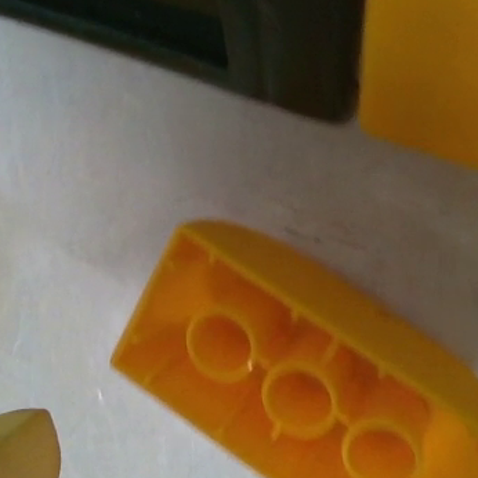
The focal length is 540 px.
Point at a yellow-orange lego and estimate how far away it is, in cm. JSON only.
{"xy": [288, 365], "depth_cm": 9.0}
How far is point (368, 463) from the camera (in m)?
0.090
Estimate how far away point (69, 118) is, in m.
0.117
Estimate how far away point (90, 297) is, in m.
0.125
